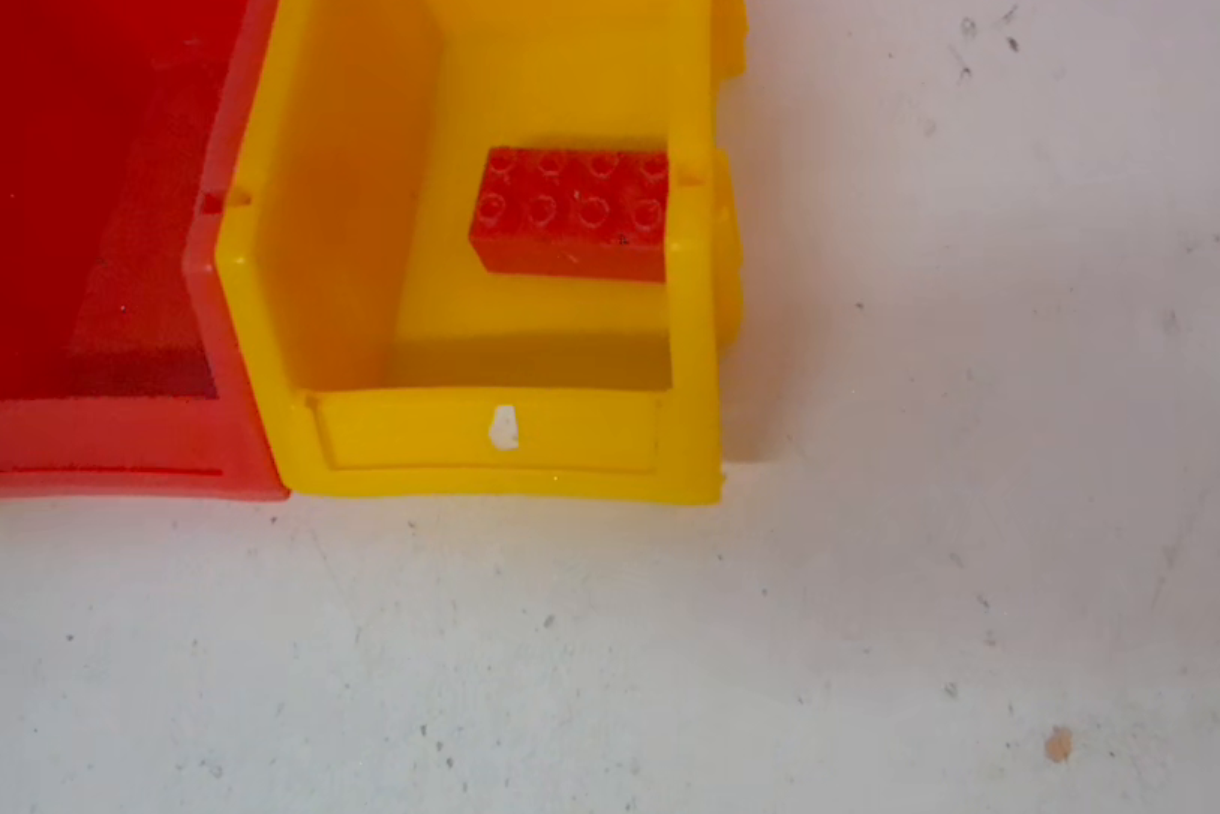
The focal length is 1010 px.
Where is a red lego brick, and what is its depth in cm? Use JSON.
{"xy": [570, 210], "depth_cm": 29.9}
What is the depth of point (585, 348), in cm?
30.3
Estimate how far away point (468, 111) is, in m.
0.344
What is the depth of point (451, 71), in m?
0.351
